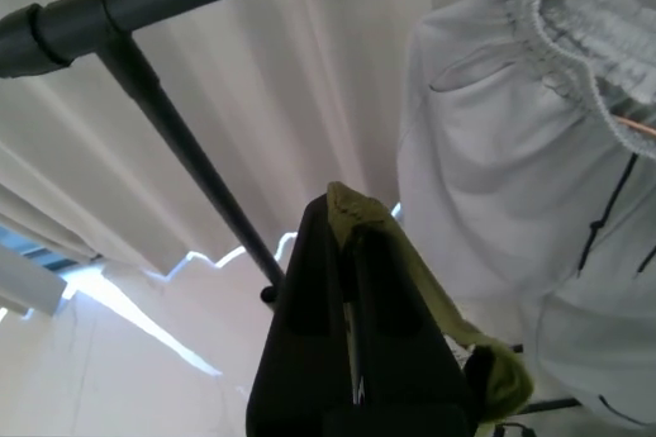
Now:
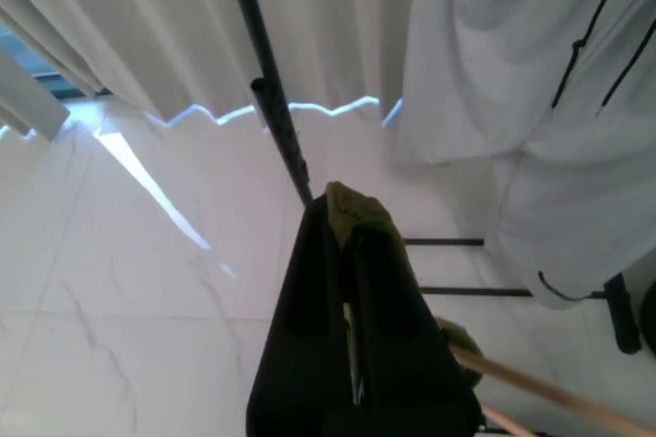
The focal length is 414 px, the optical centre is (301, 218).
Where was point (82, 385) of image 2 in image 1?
out of view
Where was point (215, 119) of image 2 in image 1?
[214, 263]
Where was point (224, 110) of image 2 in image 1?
[221, 253]
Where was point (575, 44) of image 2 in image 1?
[593, 225]
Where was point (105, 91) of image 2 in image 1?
[99, 256]
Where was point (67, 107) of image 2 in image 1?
[63, 276]
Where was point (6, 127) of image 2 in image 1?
[4, 310]
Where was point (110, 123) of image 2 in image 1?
[110, 284]
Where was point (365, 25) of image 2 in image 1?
[344, 157]
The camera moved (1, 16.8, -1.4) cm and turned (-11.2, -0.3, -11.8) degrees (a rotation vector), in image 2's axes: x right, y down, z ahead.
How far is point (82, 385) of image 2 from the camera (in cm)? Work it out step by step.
Same point in image 1: out of view, so can't triangulate
Depth ~ 116.9 cm
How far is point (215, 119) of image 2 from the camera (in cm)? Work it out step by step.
Same point in image 1: (214, 263)
Lens distortion: small
With the camera's turn undone = (214, 263) rotated by (11.2, 0.3, 11.8) degrees = (217, 164)
Shift in y = 164 - 119 = 45 px
Pixels from centre = 164 - 218 = -54 px
Depth = (focal length * move down - pixels from centre * move ahead) / shift = (414 * 16.8 - (-54) * (-1.4)) / 45 = (6955.2 - 75.6) / 45 = 6879.6 / 45 = 152.9 cm
